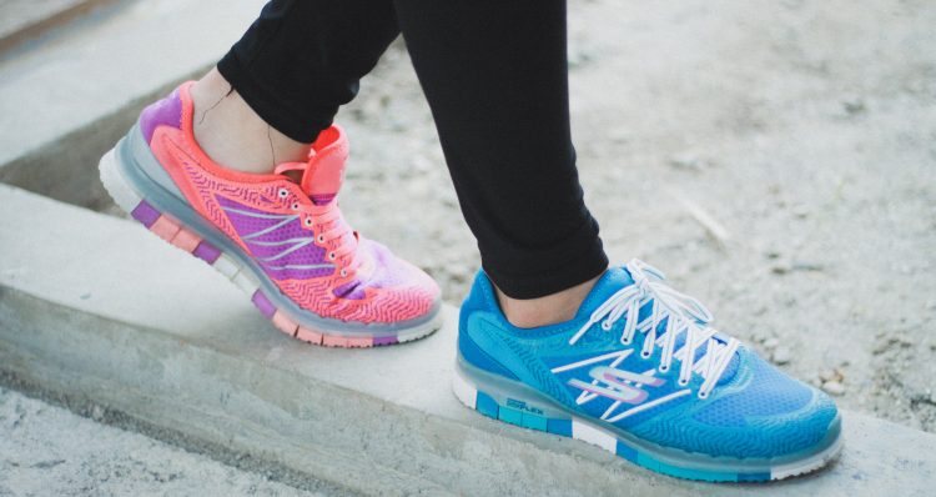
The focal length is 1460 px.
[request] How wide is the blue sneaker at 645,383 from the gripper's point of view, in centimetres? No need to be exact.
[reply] about 11 cm
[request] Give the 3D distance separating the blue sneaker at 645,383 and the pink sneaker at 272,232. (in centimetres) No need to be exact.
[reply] about 28 cm
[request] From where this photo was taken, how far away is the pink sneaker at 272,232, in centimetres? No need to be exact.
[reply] about 100 cm
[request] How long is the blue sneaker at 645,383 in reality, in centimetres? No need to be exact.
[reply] about 25 cm
